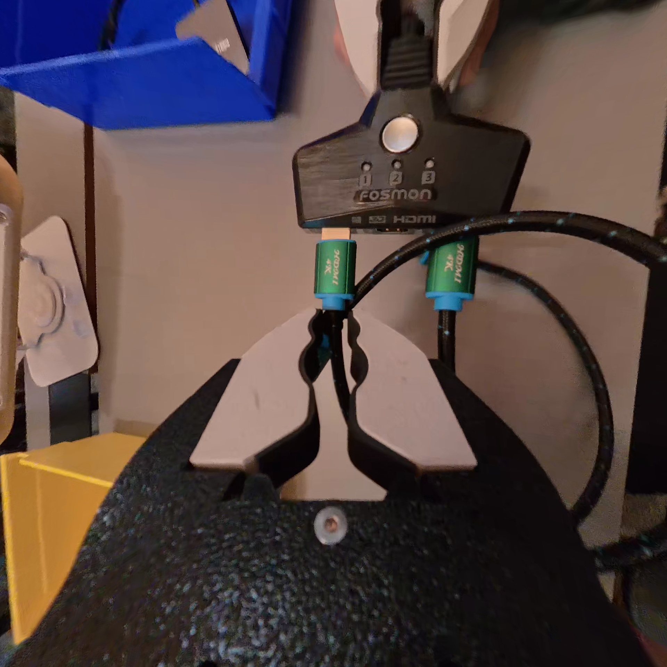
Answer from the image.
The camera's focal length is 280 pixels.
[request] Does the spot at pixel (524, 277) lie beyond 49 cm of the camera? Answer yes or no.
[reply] no
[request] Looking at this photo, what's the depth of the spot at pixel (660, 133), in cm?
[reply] 19.0 cm from the camera.
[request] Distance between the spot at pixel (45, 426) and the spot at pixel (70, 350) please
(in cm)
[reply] ~14.7 cm
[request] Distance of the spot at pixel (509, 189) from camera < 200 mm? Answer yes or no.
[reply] yes
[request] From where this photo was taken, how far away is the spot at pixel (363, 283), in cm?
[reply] Roughly 13.3 cm from the viewpoint.
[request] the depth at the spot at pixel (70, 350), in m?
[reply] The depth is 0.405 m.
